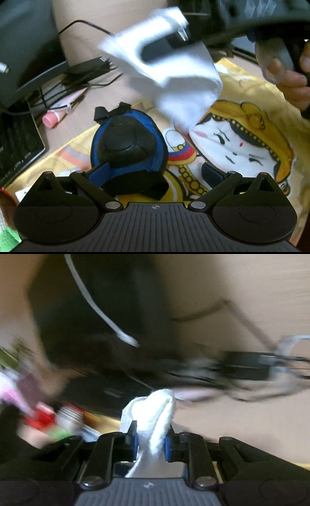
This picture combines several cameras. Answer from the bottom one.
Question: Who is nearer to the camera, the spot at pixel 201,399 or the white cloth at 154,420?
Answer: the white cloth at 154,420

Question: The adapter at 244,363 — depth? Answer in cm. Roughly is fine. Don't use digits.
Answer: thirty-five centimetres

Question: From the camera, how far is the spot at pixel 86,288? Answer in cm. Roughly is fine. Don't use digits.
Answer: thirty-eight centimetres

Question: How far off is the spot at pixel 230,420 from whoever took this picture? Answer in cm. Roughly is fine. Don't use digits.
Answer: twenty-nine centimetres

